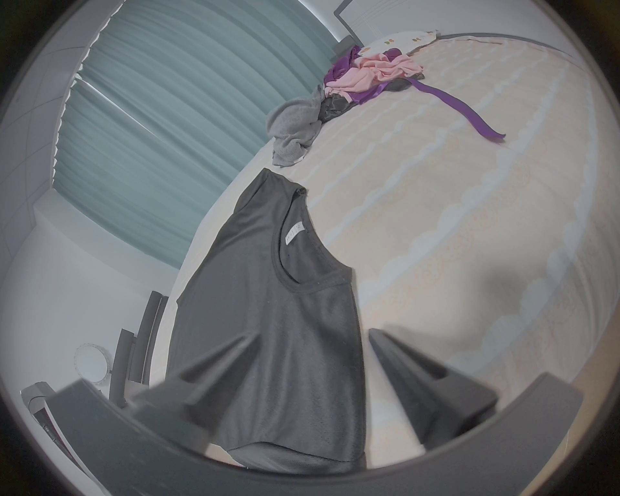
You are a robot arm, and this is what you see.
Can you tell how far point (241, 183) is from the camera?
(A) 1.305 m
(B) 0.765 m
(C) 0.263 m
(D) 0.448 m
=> (B) 0.765 m
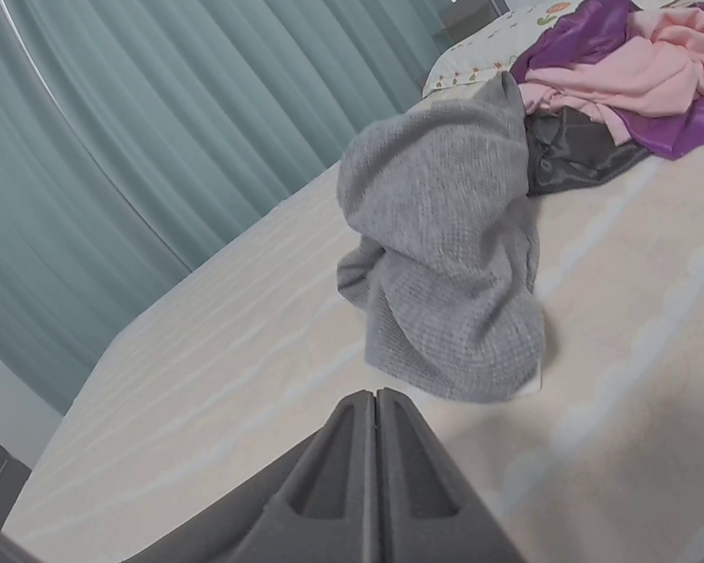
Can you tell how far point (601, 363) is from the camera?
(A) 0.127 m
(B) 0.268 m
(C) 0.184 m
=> (A) 0.127 m
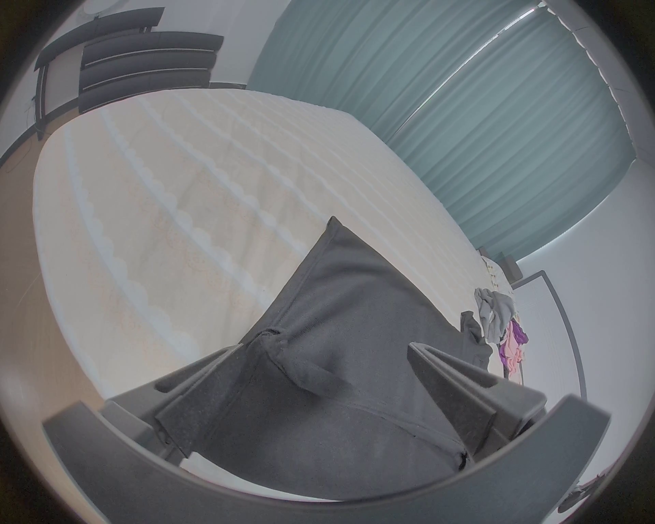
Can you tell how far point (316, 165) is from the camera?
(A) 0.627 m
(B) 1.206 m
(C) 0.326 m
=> (C) 0.326 m
